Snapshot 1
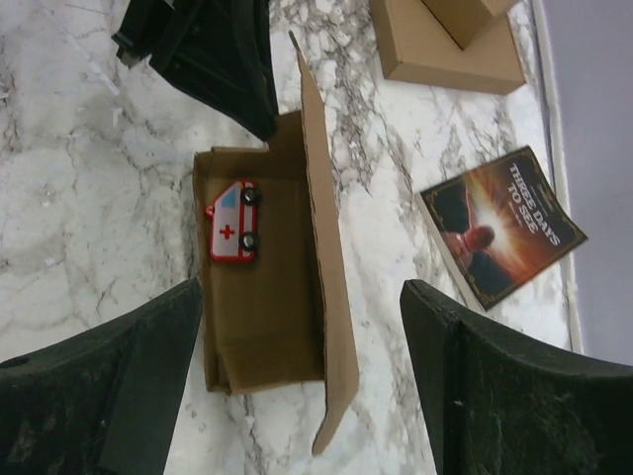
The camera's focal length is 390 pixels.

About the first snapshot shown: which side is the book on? Right
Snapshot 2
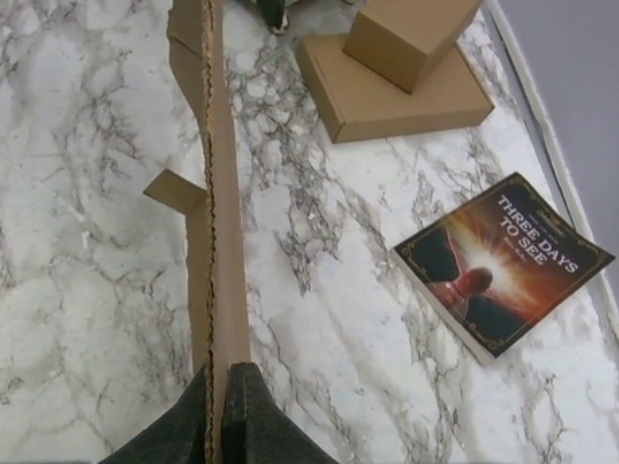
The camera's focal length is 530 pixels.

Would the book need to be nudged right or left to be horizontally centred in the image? Left
